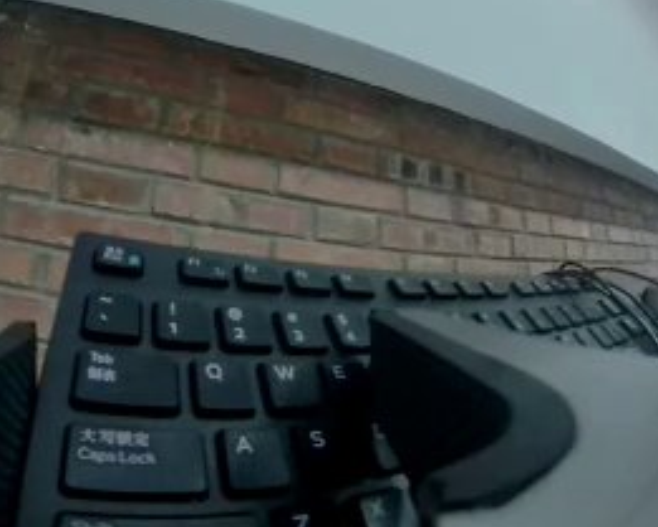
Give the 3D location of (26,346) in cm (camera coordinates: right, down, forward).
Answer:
(-6.6, 2.4, 7.3)

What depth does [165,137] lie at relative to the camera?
0.450 metres

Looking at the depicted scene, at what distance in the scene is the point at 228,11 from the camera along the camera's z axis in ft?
1.214

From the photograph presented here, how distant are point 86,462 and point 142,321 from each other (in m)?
0.039

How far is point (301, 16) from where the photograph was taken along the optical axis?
1.320ft

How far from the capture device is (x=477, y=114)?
27.23 inches

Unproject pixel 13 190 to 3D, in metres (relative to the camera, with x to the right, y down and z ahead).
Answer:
(-0.368, -0.066, 0.347)

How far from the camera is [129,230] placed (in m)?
0.426

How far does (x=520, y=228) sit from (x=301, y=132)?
55.0cm

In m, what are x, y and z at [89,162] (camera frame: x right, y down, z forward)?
(-0.292, -0.114, 0.397)

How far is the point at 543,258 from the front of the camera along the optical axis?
0.892 meters

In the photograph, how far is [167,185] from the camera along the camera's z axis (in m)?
0.452

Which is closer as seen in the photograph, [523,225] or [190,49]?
[190,49]

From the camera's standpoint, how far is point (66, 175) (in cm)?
38.1

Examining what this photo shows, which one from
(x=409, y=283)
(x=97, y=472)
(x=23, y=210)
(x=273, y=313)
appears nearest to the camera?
(x=97, y=472)

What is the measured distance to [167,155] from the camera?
0.452m

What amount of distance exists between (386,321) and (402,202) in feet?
1.912

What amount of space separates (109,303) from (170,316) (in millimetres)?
16

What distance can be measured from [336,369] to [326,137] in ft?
1.713

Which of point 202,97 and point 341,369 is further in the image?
point 202,97

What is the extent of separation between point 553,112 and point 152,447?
0.851 meters

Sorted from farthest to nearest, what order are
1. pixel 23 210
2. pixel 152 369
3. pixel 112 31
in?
1. pixel 112 31
2. pixel 23 210
3. pixel 152 369

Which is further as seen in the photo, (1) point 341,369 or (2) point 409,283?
(2) point 409,283
